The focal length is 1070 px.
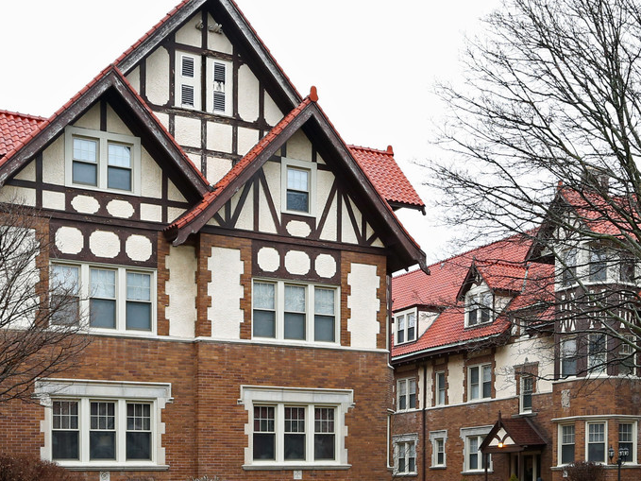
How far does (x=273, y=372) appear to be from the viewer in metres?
26.3

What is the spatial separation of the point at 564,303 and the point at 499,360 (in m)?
19.5

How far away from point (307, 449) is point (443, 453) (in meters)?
19.1

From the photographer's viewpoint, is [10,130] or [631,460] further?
[631,460]

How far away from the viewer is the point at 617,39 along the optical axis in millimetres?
21683

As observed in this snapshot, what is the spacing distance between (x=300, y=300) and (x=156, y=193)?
4.46 meters

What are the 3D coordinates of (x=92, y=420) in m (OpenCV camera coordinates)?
(-5.17, 4.08, 24.74)

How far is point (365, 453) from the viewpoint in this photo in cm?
2736

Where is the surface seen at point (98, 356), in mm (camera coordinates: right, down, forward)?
(-5011, 2635, 24700)

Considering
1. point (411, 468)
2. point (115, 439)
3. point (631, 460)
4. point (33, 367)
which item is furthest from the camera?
point (411, 468)

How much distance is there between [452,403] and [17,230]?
88.3 ft

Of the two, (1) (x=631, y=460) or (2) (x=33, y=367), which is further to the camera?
(1) (x=631, y=460)

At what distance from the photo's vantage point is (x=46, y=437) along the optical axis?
24.0 m

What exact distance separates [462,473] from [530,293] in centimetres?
2126

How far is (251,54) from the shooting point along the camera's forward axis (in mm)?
27837

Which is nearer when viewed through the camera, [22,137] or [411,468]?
[22,137]

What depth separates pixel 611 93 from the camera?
22.2m

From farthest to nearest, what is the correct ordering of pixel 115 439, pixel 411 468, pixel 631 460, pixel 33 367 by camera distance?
pixel 411 468
pixel 631 460
pixel 115 439
pixel 33 367

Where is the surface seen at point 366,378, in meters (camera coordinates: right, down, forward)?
(1.19, 3.55, 27.56)

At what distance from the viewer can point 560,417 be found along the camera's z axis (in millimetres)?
37640

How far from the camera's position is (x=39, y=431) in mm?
23885

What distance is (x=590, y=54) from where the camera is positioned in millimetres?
22041

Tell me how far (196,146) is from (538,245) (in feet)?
28.9
